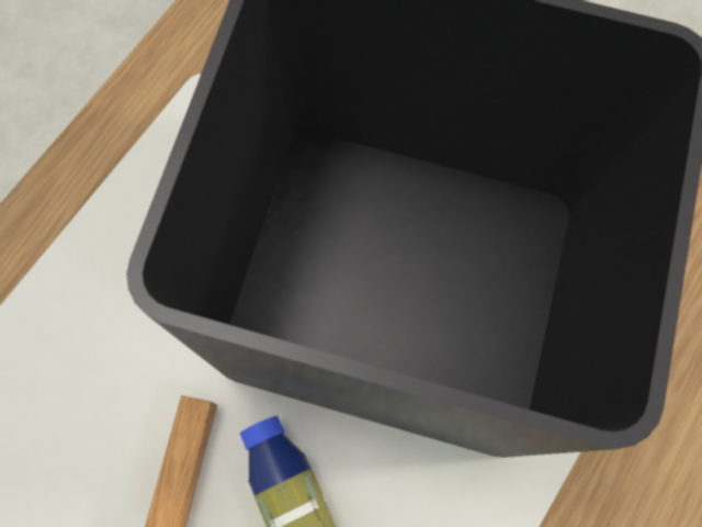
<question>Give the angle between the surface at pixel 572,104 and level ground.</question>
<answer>Approx. 90 degrees.</answer>
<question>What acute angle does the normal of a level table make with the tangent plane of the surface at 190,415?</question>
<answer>Approx. 90 degrees.</answer>
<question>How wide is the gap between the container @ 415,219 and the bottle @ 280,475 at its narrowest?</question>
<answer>Approx. 16 mm.</answer>
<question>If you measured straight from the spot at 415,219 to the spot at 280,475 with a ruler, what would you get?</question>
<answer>Approx. 225 mm.</answer>
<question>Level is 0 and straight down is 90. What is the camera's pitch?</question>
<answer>Approx. 74 degrees.</answer>
